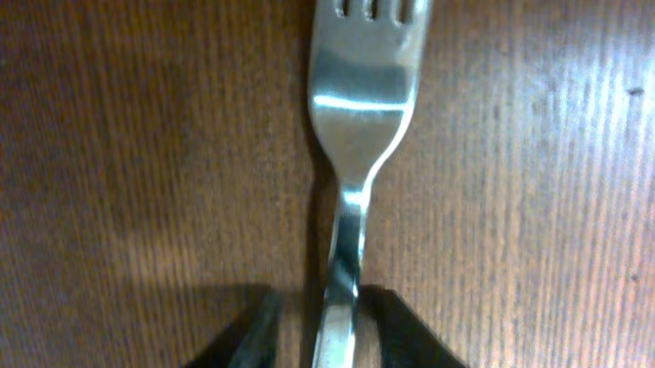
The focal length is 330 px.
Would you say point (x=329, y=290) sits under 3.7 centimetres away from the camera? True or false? False
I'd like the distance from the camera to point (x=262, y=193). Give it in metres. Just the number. 0.090
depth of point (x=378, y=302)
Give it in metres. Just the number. 0.090
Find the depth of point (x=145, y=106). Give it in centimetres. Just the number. 8.6
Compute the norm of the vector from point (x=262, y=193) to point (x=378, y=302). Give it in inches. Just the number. 1.7
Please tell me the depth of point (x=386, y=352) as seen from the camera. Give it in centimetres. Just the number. 8.1
